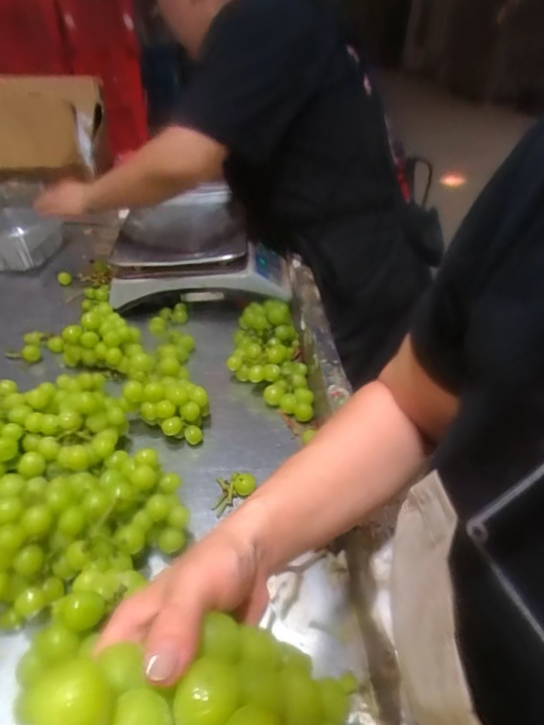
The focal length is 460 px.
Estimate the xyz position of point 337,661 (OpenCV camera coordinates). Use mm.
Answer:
(61, 281, 431)

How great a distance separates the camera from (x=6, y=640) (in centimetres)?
42.8

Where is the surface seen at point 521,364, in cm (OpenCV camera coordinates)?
(11.0, 0.1, 20.1)

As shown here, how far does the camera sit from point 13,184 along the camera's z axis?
1.169 meters

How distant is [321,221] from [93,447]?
1.728ft

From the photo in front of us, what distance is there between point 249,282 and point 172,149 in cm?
25.8

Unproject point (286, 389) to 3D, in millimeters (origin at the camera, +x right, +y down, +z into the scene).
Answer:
(21, 40, 670)

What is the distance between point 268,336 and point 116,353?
0.780 feet

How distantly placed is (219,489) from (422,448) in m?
0.284

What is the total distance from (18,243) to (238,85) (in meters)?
0.532

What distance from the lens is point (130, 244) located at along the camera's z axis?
0.835 metres

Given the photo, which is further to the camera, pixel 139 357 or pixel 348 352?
pixel 348 352

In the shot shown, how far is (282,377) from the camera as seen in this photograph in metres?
0.684

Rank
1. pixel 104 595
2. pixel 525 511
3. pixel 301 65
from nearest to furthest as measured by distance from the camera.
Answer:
pixel 525 511, pixel 104 595, pixel 301 65

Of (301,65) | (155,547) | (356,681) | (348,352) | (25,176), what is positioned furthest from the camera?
(25,176)

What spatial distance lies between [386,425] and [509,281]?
175mm

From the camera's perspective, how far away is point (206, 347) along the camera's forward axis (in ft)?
2.732

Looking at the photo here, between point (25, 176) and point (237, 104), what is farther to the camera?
point (25, 176)

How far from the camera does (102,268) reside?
951mm

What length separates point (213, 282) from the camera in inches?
32.20

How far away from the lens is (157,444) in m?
0.615

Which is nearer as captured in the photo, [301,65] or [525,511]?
[525,511]

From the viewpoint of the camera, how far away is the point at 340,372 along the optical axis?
616 millimetres
